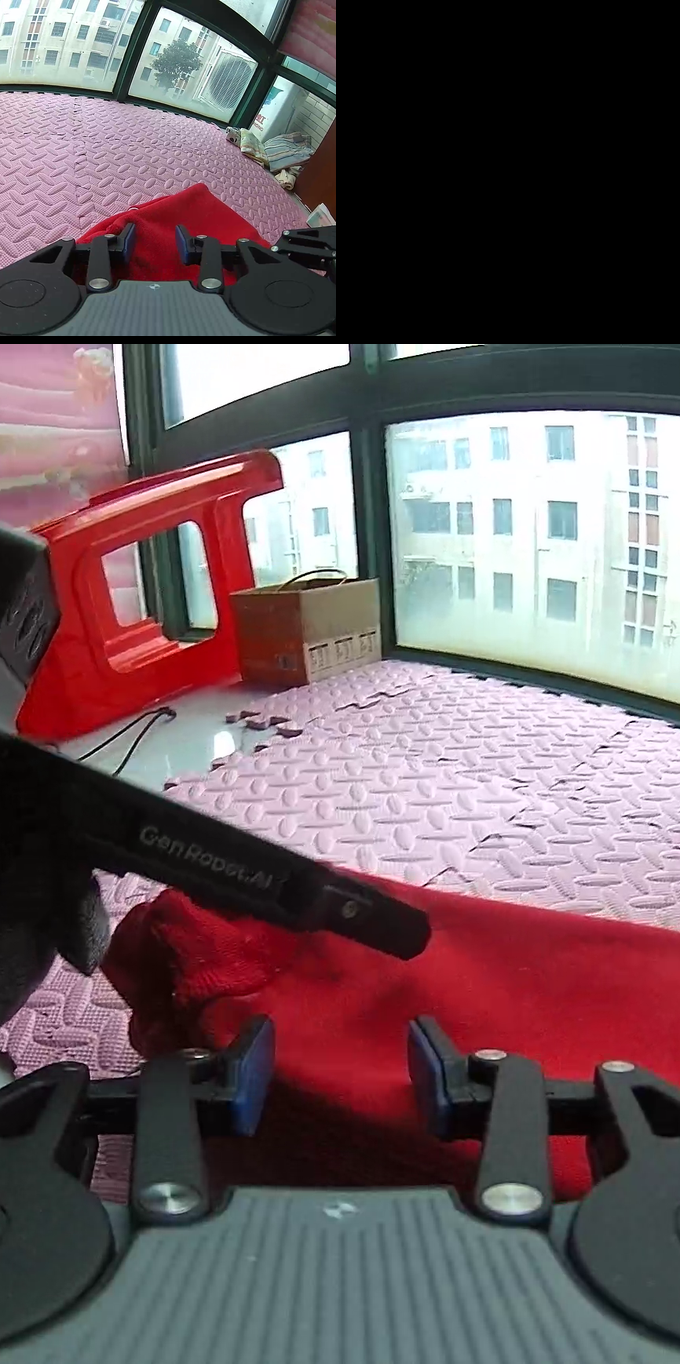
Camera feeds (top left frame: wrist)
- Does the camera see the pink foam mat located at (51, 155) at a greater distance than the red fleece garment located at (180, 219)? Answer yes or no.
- yes
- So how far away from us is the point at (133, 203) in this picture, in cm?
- 26.9 cm
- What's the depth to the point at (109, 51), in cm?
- 55.4 cm
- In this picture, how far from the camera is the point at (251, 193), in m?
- 0.440 m
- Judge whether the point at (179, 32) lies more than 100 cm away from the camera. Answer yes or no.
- no
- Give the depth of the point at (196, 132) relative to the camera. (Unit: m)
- 0.650 m
